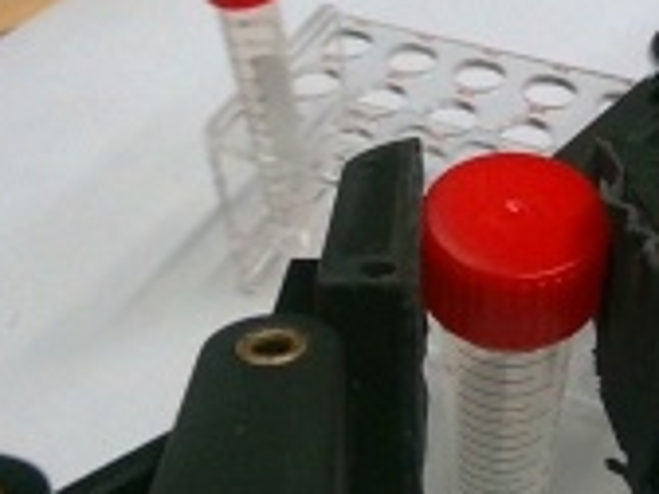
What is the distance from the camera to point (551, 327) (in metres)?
0.085

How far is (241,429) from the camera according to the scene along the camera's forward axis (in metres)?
0.063

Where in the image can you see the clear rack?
(460,88)

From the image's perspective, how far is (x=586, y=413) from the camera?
261 millimetres

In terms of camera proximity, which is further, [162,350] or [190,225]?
[190,225]

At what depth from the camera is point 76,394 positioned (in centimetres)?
28.9

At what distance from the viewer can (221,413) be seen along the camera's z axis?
0.064 meters

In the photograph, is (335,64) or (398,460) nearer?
(398,460)

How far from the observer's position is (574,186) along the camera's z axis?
87 mm

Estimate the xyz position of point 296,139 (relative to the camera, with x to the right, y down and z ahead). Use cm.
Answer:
(-0.9, -3.3, 25.9)

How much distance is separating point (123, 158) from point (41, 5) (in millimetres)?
182

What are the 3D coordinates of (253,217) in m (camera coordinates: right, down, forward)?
(-0.024, -0.010, 0.285)

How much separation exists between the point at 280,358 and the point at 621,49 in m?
0.366

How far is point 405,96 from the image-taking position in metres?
0.271

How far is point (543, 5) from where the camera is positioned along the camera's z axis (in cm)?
42.3

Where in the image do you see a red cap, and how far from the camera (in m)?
(515, 248), 0.080 m

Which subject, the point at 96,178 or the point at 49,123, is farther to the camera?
the point at 49,123

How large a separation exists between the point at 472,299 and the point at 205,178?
282 mm
